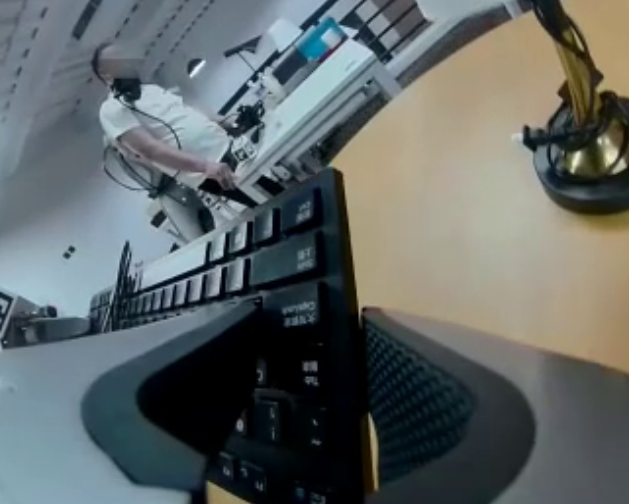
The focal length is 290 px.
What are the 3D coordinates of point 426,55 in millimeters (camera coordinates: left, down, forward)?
(-1104, -1815, 2297)

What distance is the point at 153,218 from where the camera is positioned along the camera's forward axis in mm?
2297

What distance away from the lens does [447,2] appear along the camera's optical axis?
0.336 feet

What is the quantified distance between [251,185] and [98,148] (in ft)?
16.527

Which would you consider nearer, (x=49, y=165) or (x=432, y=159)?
(x=432, y=159)

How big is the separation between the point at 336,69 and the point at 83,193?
4768 millimetres

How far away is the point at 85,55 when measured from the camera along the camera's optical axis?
296.5 centimetres

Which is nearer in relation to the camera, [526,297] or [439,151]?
[526,297]

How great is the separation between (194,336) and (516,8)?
5.985 ft

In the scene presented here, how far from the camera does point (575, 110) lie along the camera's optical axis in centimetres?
17.5

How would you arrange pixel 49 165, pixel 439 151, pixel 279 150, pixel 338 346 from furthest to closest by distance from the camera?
pixel 49 165
pixel 279 150
pixel 439 151
pixel 338 346

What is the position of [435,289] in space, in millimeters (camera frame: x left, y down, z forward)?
(-127, 43, 310)

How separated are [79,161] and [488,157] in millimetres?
5748

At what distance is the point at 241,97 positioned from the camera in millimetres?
2663

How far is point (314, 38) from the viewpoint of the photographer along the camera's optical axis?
1.388 metres

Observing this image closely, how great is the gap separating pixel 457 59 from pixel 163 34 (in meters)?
6.033

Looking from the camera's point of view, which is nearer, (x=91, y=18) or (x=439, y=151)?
(x=439, y=151)

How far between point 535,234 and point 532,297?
62 millimetres

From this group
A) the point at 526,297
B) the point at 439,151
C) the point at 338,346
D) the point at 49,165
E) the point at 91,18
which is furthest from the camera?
the point at 49,165

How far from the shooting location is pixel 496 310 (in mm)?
250

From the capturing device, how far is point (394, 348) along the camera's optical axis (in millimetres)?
94

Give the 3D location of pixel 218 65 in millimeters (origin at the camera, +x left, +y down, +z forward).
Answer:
(1854, -3389, 4624)

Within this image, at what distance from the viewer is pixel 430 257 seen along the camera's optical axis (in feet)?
1.098
